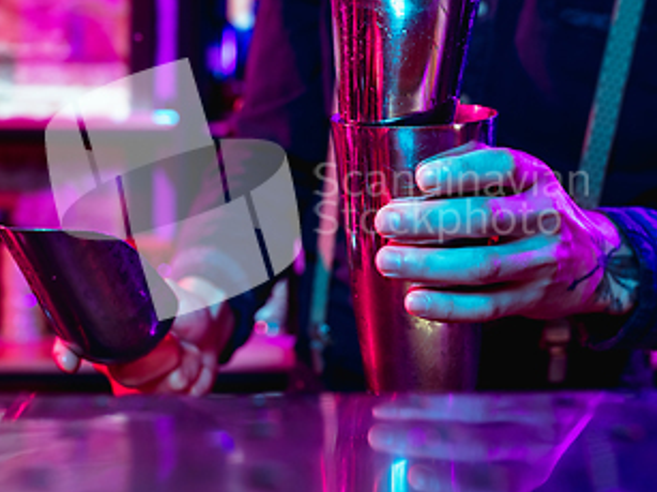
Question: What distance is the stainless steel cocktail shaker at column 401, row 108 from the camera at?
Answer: 30.6 in.

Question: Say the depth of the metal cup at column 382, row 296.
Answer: 31.5 in.

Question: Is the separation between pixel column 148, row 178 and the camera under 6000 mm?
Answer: Yes.

